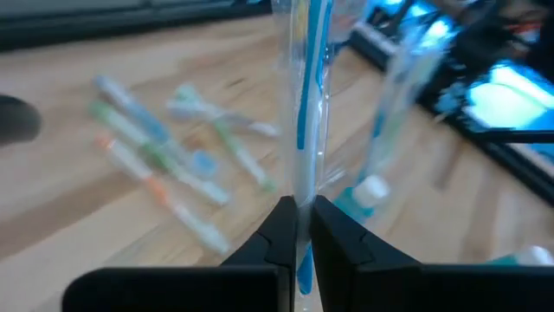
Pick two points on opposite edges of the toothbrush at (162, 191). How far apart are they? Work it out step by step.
True size ≈ 17.8 cm
Edges: (102, 137), (227, 250)
Size in the image = √((227 - 102)² + (250 - 137)²) = 169 px
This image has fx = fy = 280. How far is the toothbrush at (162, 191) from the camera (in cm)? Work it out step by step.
Depth = focal length × true size / size in the image = 280 × 17.8 / 169 = 29.5 cm
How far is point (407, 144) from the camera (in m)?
0.506
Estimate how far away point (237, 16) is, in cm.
55.5
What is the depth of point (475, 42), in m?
0.498
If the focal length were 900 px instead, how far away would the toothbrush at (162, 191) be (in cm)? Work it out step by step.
Depth = focal length × true size / size in the image = 900 × 17.8 / 169 = 94.8 cm
